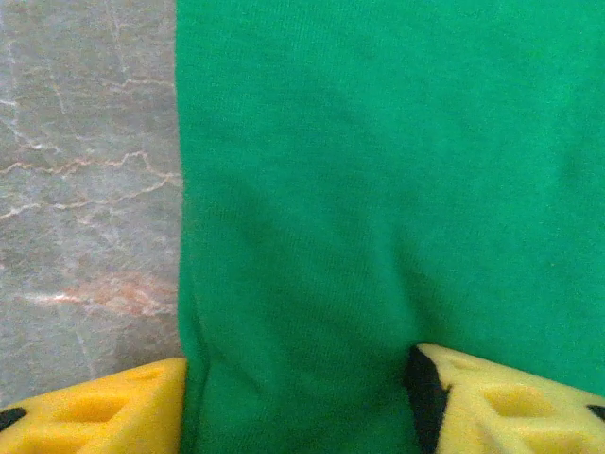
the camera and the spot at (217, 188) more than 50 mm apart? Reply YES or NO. YES.
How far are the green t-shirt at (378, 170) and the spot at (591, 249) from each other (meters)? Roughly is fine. Around 0.06 m.
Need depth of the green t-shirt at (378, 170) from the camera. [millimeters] Somewhere near 95 mm.
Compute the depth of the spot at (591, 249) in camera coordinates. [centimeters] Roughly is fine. 10 cm.
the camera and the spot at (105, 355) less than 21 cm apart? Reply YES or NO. YES.
